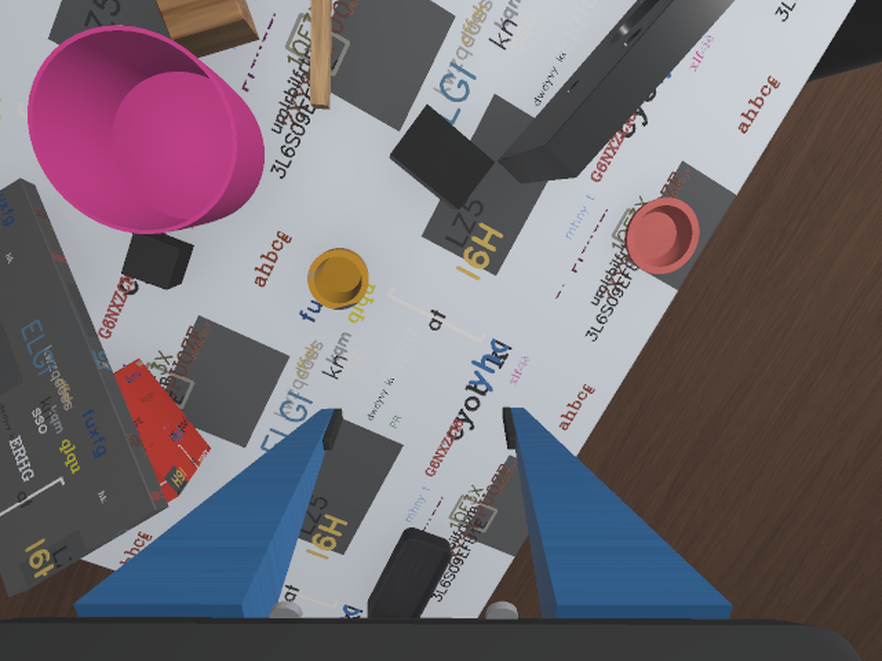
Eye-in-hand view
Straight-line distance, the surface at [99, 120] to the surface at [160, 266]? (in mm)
around 86 mm

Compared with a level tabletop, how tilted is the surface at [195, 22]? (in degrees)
around 2°

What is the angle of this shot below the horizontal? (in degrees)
around 75°

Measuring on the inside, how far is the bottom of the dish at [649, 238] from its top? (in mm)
around 11 mm

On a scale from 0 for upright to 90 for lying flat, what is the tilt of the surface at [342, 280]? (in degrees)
around 90°

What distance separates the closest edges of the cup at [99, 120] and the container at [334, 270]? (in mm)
around 53 mm

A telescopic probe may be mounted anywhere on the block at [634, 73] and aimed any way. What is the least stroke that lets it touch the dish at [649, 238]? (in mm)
around 68 mm

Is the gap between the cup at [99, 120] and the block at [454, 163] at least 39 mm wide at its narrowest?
yep

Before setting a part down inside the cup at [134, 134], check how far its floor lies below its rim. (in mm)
around 71 mm

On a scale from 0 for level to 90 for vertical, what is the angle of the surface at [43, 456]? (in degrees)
around 28°

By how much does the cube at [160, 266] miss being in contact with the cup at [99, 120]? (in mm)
around 9 mm

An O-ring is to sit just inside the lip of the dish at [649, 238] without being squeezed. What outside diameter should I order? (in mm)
around 41 mm

